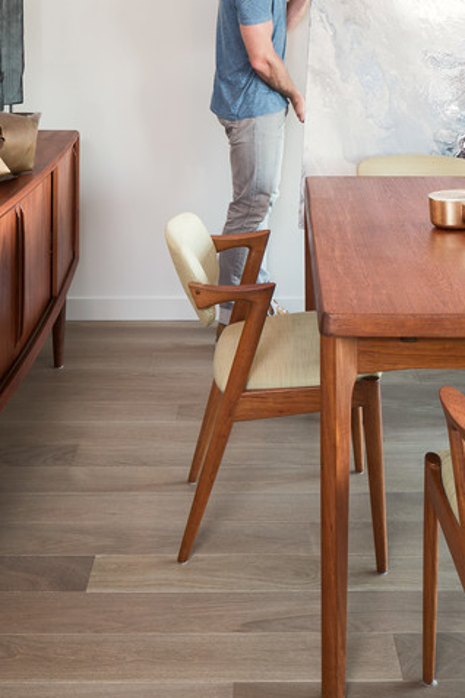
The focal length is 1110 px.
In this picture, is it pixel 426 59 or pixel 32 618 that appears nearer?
pixel 32 618

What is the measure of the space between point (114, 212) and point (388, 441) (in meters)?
2.05

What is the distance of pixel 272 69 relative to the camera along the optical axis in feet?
15.0

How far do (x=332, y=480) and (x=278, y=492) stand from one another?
110 centimetres

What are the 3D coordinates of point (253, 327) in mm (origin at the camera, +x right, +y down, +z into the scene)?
(51, -55, 2677)

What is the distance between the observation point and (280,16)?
4.67 m

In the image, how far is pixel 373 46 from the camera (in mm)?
4691

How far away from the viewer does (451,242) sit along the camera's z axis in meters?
2.78

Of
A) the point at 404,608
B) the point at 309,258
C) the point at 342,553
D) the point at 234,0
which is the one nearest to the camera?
the point at 342,553

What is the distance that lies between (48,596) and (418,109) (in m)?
2.86

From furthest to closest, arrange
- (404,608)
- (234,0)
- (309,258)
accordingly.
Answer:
(234,0), (309,258), (404,608)

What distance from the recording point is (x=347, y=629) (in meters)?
2.55

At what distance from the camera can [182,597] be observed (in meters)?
2.72

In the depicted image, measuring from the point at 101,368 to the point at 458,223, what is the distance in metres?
1.97

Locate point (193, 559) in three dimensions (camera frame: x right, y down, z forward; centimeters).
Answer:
(-10, 53, 291)

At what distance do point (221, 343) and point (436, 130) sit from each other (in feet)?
7.04

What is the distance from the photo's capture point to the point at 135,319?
527 cm

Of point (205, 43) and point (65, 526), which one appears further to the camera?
point (205, 43)

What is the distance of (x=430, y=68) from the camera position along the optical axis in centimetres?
469

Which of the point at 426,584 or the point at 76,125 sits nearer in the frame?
the point at 426,584

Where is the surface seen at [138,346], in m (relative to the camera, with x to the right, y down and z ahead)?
(-0.40, -0.02, 4.81)

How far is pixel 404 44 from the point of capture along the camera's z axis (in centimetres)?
467

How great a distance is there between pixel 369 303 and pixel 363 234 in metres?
0.71
